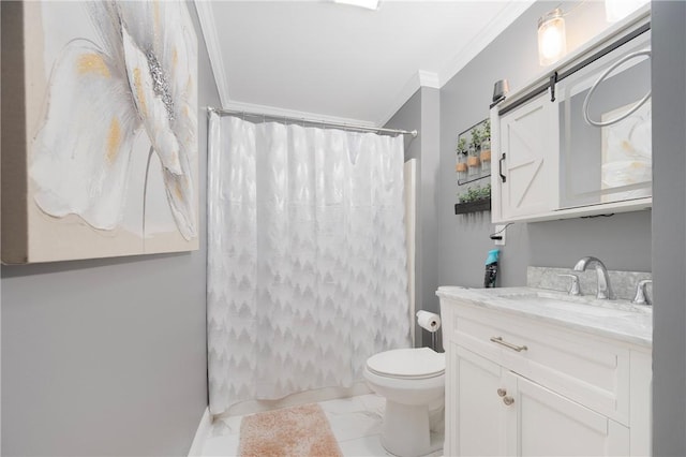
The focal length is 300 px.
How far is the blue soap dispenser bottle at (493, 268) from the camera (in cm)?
171.6
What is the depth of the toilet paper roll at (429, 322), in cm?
201.6
